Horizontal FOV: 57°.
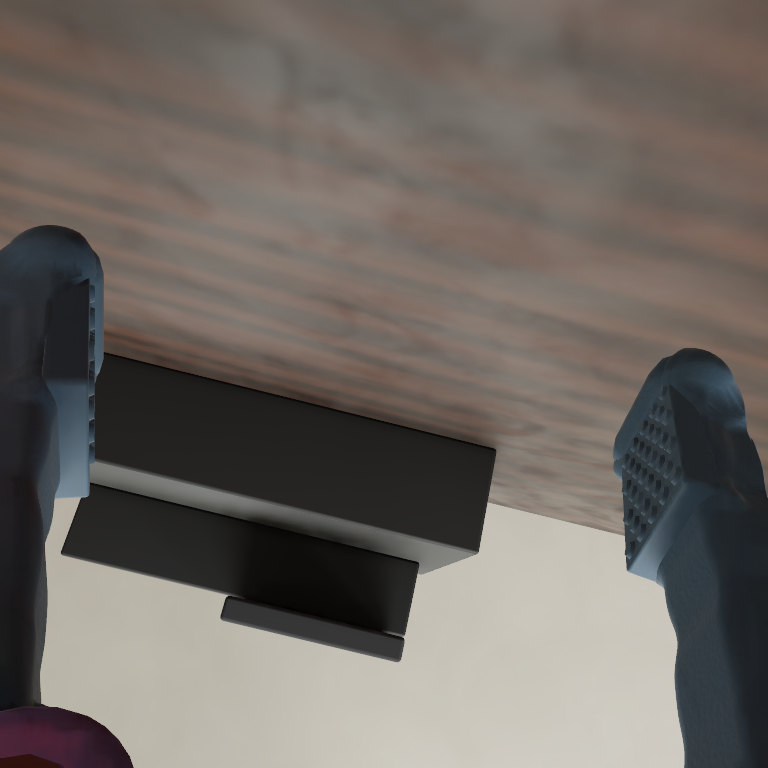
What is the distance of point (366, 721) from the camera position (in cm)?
195.0

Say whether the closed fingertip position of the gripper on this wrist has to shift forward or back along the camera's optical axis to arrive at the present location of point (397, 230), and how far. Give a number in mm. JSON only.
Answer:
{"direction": "forward", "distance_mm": 55}

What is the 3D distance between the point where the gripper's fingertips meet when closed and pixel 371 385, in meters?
0.18

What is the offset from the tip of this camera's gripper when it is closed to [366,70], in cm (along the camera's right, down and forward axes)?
(-0.3, -5.6, 0.3)

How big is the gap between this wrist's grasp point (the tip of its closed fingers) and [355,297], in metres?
0.10

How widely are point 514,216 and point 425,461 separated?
0.661ft

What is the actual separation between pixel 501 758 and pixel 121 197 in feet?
6.89

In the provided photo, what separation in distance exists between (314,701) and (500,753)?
53.6cm

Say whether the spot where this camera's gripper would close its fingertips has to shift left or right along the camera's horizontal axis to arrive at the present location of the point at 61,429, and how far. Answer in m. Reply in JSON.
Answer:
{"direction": "left", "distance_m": 0.043}

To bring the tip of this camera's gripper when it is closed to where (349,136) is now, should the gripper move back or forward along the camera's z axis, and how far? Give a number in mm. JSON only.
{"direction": "forward", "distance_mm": 23}

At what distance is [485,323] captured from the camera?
0.758ft

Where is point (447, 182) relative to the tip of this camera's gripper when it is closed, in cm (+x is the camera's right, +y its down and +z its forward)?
(1.5, -4.1, 3.0)

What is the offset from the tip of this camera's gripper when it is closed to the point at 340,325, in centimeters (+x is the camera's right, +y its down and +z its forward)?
(-1.6, -1.6, 12.4)

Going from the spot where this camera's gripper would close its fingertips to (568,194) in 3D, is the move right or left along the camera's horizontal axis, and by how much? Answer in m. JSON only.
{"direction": "right", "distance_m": 0.042}

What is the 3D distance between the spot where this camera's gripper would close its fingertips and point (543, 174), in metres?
0.06

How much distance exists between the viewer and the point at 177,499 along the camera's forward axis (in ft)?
1.35

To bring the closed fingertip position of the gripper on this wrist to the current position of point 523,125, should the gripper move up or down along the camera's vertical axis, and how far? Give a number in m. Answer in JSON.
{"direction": "up", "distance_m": 0.046}

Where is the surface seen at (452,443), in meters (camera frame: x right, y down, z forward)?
(0.035, 0.030, 0.361)

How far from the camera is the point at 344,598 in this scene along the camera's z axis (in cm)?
42.3

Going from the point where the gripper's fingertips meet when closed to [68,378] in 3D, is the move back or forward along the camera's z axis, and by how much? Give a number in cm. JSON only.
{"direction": "back", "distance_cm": 4.4}
